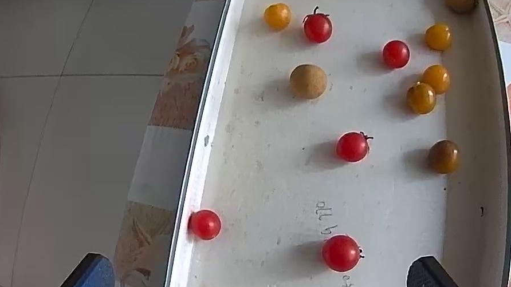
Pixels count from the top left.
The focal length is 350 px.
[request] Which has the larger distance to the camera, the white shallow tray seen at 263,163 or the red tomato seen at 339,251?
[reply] The white shallow tray.
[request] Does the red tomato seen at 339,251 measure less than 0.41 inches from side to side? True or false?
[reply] False.
